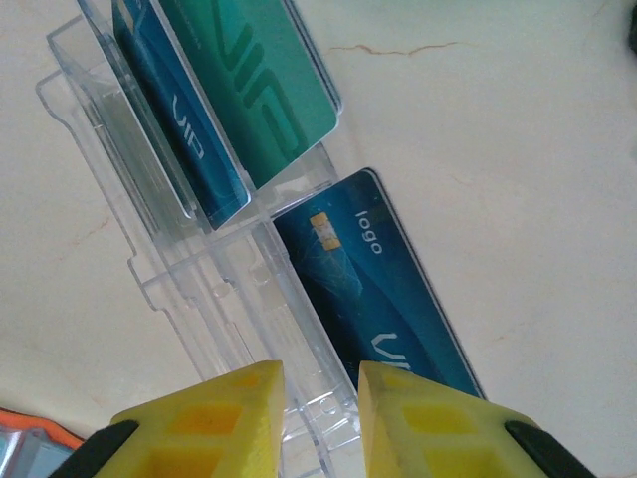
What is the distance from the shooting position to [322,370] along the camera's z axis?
0.682ft

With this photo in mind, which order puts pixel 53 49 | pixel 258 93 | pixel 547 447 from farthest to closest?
pixel 53 49
pixel 258 93
pixel 547 447

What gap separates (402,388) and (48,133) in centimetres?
21.7

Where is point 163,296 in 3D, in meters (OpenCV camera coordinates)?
(-0.081, 0.030, 0.207)

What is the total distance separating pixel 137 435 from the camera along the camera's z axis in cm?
6.0

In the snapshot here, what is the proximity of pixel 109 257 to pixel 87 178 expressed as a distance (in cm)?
4.3

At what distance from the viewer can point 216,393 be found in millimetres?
74

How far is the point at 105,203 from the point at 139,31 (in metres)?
0.108

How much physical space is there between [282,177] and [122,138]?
0.405ft

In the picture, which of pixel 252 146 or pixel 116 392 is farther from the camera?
pixel 116 392

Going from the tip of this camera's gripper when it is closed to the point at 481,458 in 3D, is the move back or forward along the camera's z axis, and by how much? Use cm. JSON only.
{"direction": "back", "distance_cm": 3.5}

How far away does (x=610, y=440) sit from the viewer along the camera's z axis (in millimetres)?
211

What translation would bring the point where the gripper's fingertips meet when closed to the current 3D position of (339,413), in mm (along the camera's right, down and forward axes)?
(11, 61, 116)

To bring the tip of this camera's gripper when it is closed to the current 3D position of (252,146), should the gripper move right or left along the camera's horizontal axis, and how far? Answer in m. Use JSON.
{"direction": "left", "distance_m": 0.021}

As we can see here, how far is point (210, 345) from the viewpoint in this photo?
0.208 meters

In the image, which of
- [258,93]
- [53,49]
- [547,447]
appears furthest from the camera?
[53,49]

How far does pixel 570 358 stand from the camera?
0.681 feet

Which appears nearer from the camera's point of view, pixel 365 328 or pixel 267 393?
pixel 267 393

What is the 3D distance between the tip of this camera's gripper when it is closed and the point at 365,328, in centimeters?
3.0

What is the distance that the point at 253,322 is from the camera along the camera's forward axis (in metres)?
0.207

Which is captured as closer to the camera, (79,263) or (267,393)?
(267,393)

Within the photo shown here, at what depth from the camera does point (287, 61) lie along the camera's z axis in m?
0.093

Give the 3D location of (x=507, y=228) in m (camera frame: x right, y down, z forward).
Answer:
(0.099, -0.005, 0.202)

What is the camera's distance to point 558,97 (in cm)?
19.6

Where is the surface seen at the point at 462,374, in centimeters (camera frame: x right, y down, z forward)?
(4.1, 3.8, 10.9)

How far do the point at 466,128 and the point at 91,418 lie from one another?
0.253m

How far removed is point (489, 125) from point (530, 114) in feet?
0.070
